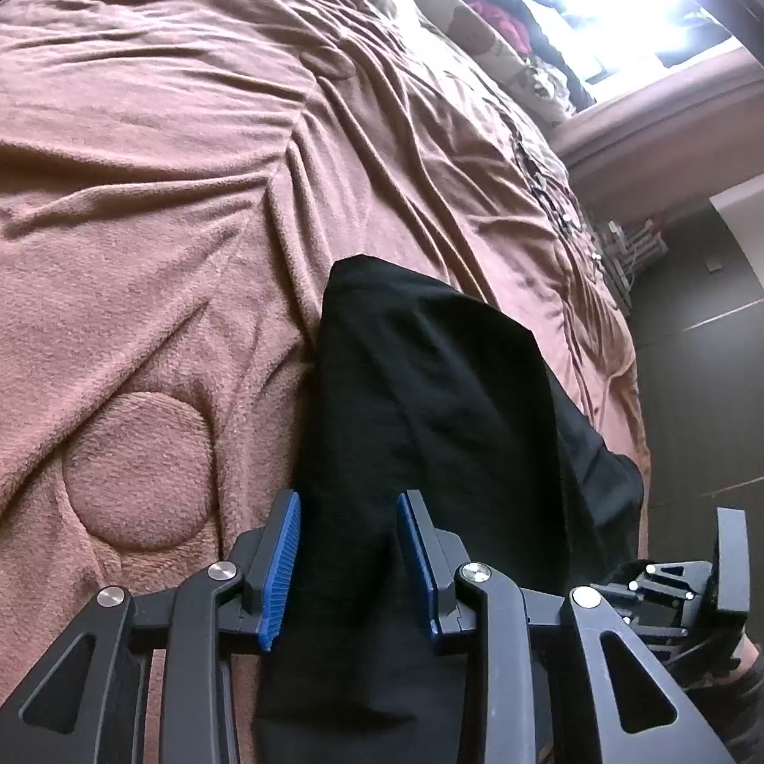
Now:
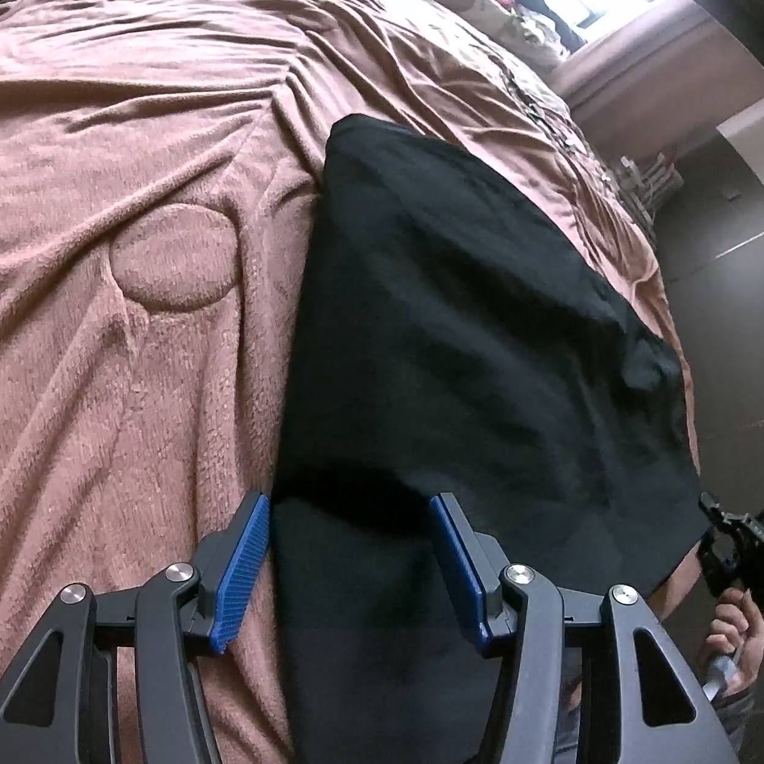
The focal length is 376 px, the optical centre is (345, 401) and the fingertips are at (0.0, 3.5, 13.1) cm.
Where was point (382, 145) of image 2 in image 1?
[391, 315]
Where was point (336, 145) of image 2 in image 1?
[337, 309]
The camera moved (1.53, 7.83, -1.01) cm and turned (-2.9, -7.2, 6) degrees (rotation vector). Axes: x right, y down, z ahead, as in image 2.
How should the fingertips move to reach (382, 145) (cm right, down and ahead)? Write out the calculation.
Match in image 1: (391, 315)
Lens distortion: too large to triangulate
Estimated depth ≈ 14.4 cm
Right of the camera ≈ 1.7 cm
Down from the camera ≈ -11.9 cm
Offset = (right, down, depth) - fingertips = (1.7, -11.9, 14.4) - (0.0, 3.5, 13.1) = (1.7, -15.4, 1.3) cm
Would closing now pinch that exact spot? no
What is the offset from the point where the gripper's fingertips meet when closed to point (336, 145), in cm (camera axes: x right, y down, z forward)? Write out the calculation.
Match in image 1: (337, 309)
Lens distortion: too large to triangulate
Estimated depth ≈ 14.5 cm
Right of the camera ≈ -0.4 cm
Down from the camera ≈ -11.9 cm
Offset = (right, down, depth) - fingertips = (-0.4, -11.9, 14.5) - (0.0, 3.5, 13.1) = (-0.4, -15.4, 1.4) cm
Would closing now pinch that exact spot? no
